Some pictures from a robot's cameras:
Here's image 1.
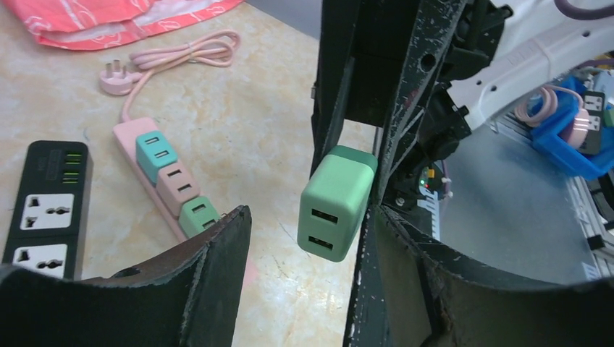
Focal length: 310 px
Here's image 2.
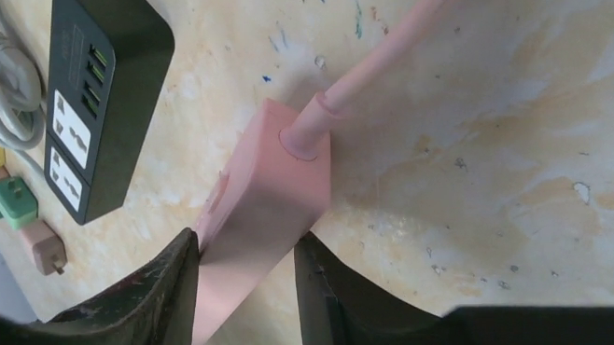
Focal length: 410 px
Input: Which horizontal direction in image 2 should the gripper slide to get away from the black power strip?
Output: right
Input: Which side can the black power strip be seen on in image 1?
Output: left
